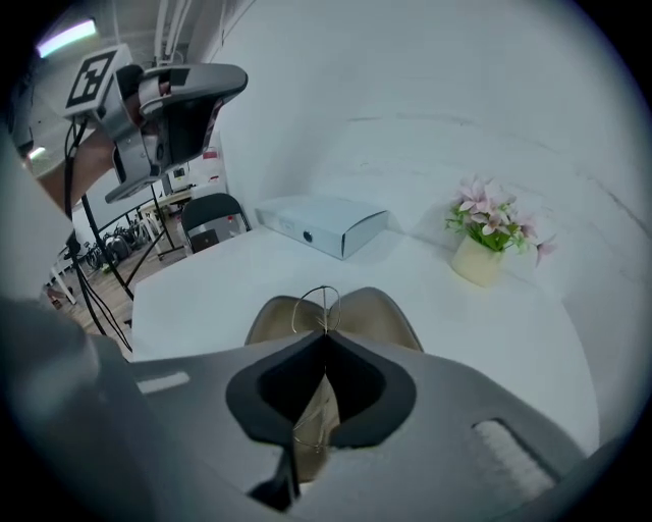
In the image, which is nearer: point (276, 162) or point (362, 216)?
point (362, 216)

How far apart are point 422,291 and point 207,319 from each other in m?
0.332

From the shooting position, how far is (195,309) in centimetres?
18.5

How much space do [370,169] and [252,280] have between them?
413 mm

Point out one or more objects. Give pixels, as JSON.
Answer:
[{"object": "open case", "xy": [382, 311]}]

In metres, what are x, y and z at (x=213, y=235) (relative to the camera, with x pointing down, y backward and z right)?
(-0.143, -0.856, -0.730)

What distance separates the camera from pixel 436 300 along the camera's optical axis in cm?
21.2

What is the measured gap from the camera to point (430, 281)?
0.249 m

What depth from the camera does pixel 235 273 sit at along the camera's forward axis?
258 mm

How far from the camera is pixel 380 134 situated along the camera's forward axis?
13.05 inches

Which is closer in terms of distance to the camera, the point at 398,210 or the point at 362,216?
the point at 362,216

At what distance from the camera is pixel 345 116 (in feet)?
1.180

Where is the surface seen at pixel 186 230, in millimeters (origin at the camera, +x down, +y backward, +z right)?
(-167, -770, -886)

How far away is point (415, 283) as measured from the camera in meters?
0.246

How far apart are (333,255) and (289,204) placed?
0.217m

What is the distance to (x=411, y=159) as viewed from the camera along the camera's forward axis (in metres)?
0.317

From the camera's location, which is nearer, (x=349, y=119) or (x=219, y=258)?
(x=219, y=258)

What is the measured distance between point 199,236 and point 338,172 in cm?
91.8
